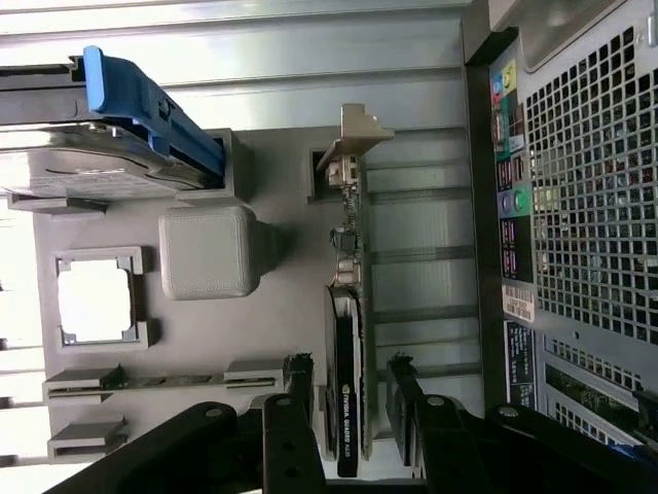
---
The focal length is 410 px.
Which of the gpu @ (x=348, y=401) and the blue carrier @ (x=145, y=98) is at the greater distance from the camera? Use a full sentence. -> In terms of distance to the camera, between the gpu @ (x=348, y=401) and the blue carrier @ (x=145, y=98) the larger belongs to the gpu.
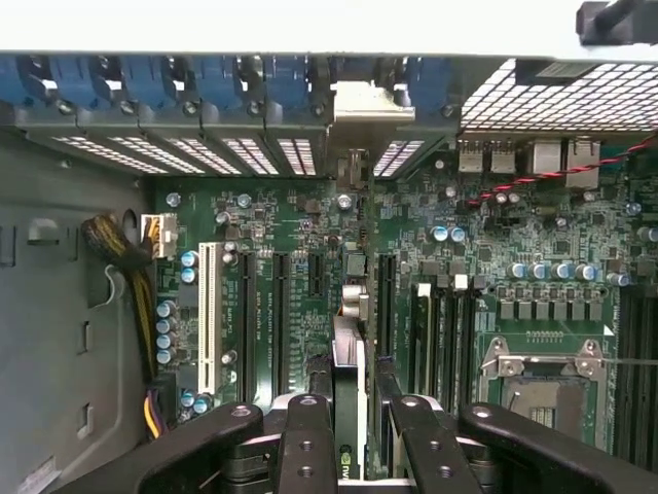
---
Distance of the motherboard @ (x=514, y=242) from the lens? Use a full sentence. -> Along the camera's viewing axis, the motherboard @ (x=514, y=242) is 9.4 in out.
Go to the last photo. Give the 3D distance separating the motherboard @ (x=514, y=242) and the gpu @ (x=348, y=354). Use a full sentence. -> The actual distance between the motherboard @ (x=514, y=242) and the gpu @ (x=348, y=354) is close to 5.8 in.
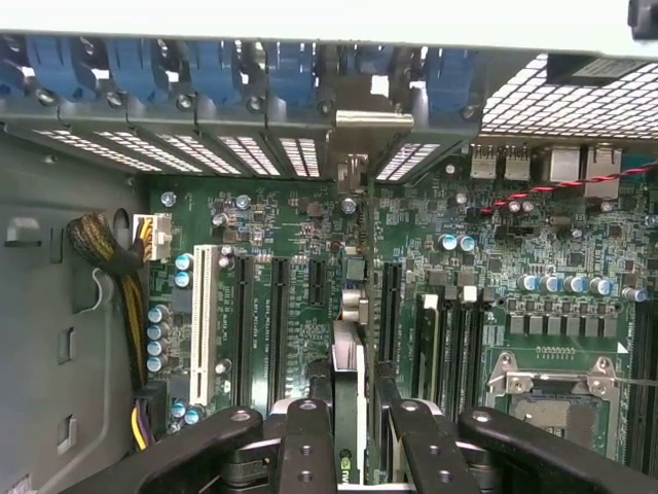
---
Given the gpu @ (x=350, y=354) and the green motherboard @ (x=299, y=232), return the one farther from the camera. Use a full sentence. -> Comparing how far the gpu @ (x=350, y=354) and the green motherboard @ (x=299, y=232) are from the camera, the farther is the green motherboard.
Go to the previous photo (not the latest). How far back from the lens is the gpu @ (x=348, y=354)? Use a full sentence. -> Along the camera's viewing axis, the gpu @ (x=348, y=354) is 5.6 in out.
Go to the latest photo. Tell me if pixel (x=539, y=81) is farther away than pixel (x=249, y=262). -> no
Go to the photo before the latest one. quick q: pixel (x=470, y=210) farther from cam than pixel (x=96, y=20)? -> yes
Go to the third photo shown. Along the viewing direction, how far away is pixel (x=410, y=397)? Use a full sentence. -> Measured from the camera, pixel (x=410, y=397) is 8.9 in away.
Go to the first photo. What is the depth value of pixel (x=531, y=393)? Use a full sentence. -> In camera coordinates, pixel (x=531, y=393) has a depth of 10.1 in.
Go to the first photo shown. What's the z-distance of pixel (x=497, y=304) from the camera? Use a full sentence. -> The camera sees pixel (x=497, y=304) at a depth of 10.0 in.
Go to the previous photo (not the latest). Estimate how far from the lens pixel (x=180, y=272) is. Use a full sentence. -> The estimated depth of pixel (x=180, y=272) from the camera is 9.4 in.
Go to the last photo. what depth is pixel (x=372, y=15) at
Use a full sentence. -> The camera is separated from pixel (x=372, y=15) by 2.9 in.
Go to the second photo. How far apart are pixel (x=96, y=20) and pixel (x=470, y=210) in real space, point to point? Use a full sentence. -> The distance of pixel (x=96, y=20) from pixel (x=470, y=210) is about 7.9 in.
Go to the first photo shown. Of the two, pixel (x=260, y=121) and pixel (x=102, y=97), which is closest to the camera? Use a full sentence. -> Of pixel (x=260, y=121) and pixel (x=102, y=97), nearest the camera position is pixel (x=102, y=97).
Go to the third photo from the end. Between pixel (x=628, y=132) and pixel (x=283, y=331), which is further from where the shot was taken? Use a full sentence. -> When pixel (x=283, y=331) and pixel (x=628, y=132) are compared by camera distance, the farther is pixel (x=283, y=331).
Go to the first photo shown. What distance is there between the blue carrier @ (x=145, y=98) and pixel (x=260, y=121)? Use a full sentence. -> The vector from the blue carrier @ (x=145, y=98) to pixel (x=260, y=121) has a length of 6.1 in.
